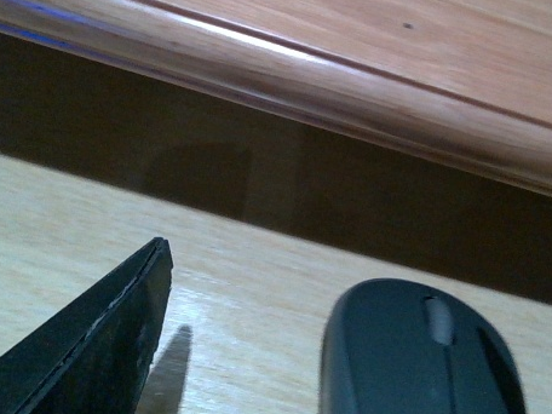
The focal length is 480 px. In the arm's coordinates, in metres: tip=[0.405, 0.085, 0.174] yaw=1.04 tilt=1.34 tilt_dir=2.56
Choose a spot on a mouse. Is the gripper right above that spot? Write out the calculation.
Mouse: pixel (420, 362)
Going straight down, the gripper lands at: (293, 381)
Offset right in the picture ≈ 0.028 m
Offset up in the picture ≈ -0.003 m
Picture right, in the arm's axes = (cos(yaw), sin(yaw)) = (cos(1.04), sin(1.04)) = (0.506, 0.862)
Picture up, in the arm's axes = (-sin(yaw), cos(yaw)) = (-0.862, 0.506)
Move = offset right × picture right + offset up × picture up = 0.028 × (0.506, 0.862) + (-0.003) × (-0.862, 0.506) = (0.017, 0.023) m
Target = tip + move = (0.405, 0.085) + (0.017, 0.023) = (0.422, 0.108) m
Length of the move = √(0.017² + 0.023²) = 0.029 m
Lined up (within 0.02 m)? 0.029 ≥ 0.02, so no
